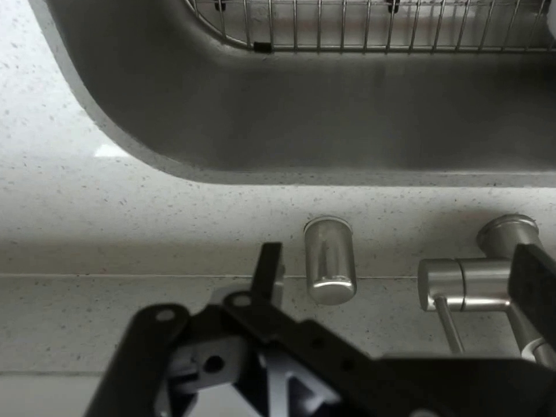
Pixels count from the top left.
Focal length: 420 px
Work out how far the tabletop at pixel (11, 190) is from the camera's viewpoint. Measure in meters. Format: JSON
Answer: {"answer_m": 0.384}
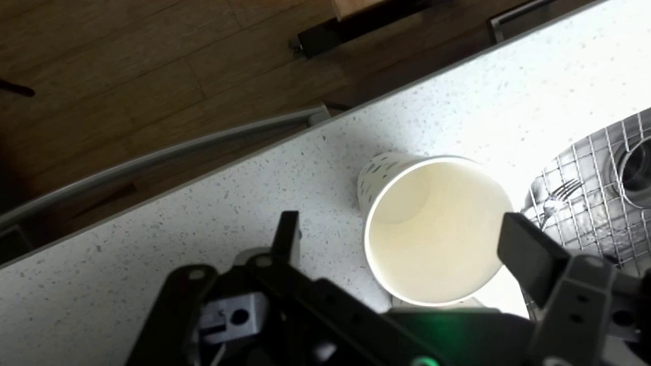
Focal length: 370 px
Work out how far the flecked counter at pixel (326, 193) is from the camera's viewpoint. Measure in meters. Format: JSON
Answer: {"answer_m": 0.310}
